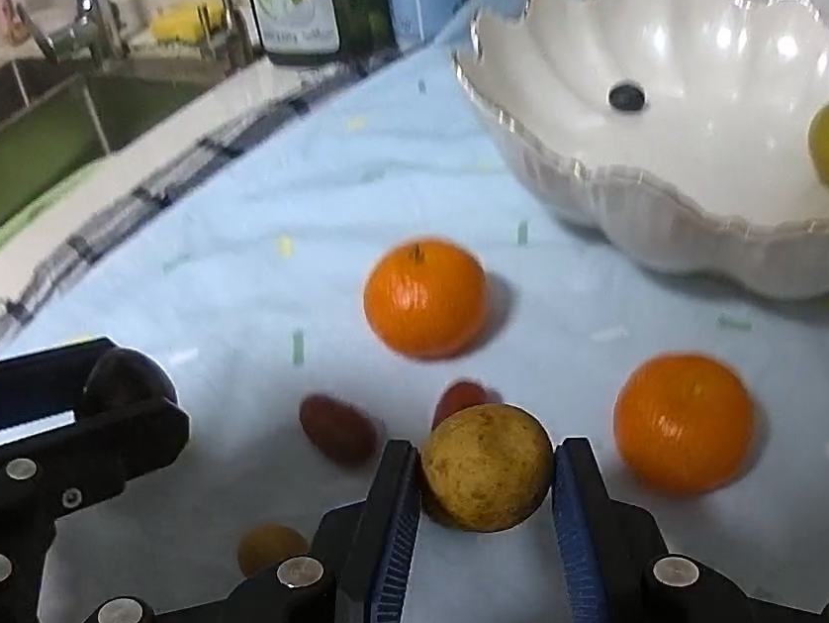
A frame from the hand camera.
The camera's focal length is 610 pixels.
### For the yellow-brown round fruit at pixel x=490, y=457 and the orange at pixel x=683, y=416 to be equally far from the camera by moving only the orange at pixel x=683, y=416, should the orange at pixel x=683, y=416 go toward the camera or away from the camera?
toward the camera

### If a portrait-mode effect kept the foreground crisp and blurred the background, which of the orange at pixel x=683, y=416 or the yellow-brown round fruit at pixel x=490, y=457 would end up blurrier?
the orange

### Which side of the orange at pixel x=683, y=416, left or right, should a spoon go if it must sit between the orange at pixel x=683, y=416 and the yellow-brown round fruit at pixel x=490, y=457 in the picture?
left

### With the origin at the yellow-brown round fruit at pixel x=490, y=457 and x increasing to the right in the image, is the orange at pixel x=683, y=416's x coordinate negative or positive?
positive

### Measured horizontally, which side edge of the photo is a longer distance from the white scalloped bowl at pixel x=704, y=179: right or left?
left

